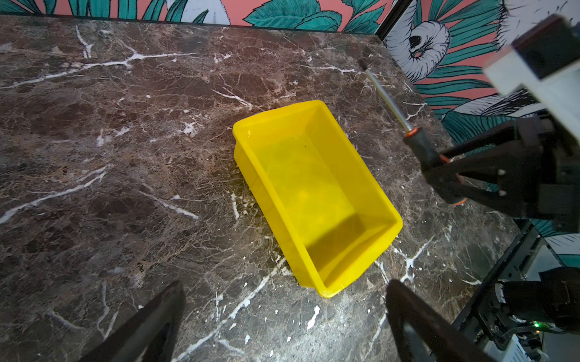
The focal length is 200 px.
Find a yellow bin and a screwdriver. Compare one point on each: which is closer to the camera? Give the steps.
Yellow bin: at (333, 217), depth ≈ 35.2 cm
Screwdriver: at (433, 159), depth ≈ 22.6 cm
Comparison: 22.6 < 35.2
Closer to the camera: screwdriver
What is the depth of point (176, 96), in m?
0.350
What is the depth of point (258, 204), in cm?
32.2
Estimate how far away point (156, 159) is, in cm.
29.7
